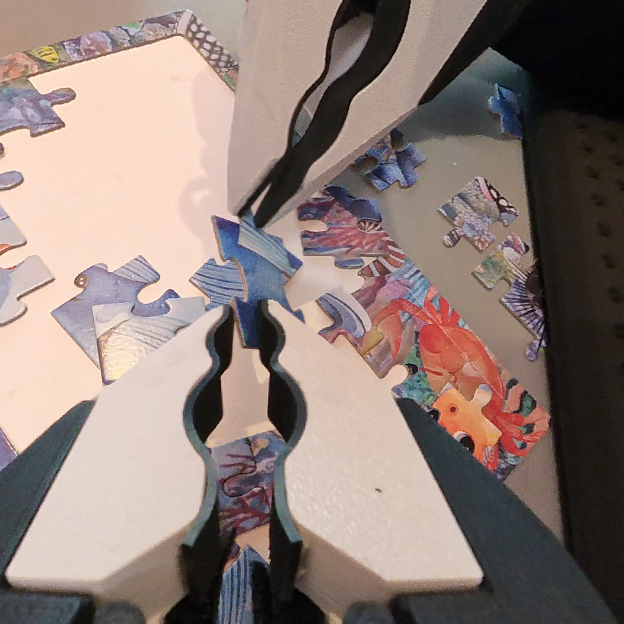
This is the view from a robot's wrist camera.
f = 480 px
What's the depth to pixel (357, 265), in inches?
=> Roughly 9.8 inches.
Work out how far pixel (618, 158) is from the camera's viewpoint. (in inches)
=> Roughly 13.3 inches.
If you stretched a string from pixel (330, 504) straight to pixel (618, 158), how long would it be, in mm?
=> Roughly 344 millimetres.
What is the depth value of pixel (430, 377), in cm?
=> Roughly 23.6 centimetres.
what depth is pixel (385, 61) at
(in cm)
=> Roughly 15.9 centimetres.
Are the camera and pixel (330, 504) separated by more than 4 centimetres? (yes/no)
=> Yes.
